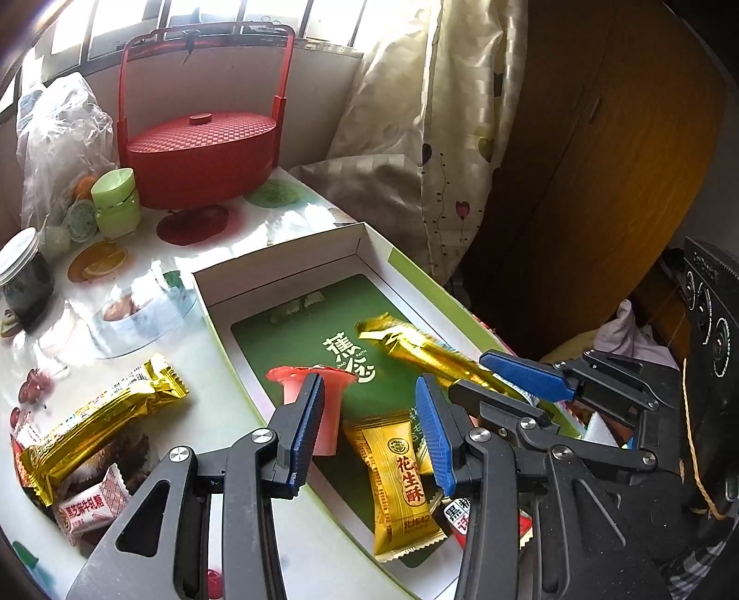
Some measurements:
Estimate the camera's range to pixel (371, 396). Give it in metres. Approximately 0.170 metres.
Work out how far pixel (287, 481) is from the camera's viewpoint. Give it in metres. Approximately 0.065 metres.
At what distance from the camera does pixel (433, 70) appear? Give it in metres. Approximately 0.385 metres.
By how much does the camera's distance to pixel (196, 129) exceed its distance to pixel (462, 321)? Give it in metres. Approximately 0.050 metres.
What is the direct line distance between pixel (196, 129) and pixel (371, 396)? Give it in metres. Approximately 0.352 metres.
distance camera pixel (565, 376)
Give it in metres. Approximately 0.121 metres.
At what distance from the camera does pixel (402, 393) appear? Give it in metres. Approximately 0.176 metres.
